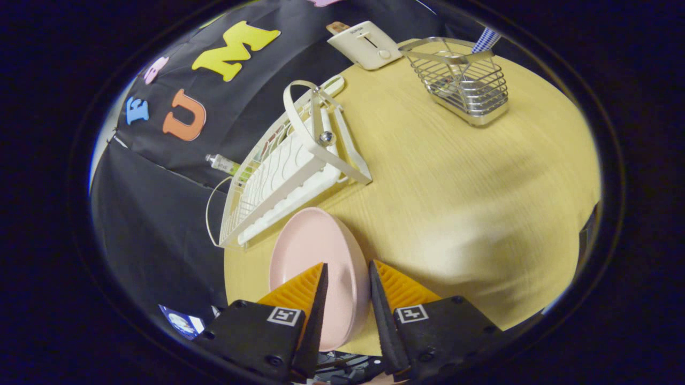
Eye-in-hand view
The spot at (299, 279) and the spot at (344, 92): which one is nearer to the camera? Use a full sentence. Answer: In the comparison between the spot at (299, 279) and the spot at (344, 92), the closer to the camera is the spot at (299, 279).
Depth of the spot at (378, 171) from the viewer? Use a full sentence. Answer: The spot at (378, 171) is at a depth of 190 millimetres.
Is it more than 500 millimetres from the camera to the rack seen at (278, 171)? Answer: nope
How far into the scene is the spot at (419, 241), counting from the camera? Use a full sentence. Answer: Looking through the camera, the spot at (419, 241) is about 132 millimetres away.
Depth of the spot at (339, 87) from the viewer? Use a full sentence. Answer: The depth of the spot at (339, 87) is 350 millimetres.
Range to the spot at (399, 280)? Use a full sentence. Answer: The spot at (399, 280) appears at a camera distance of 100 millimetres.
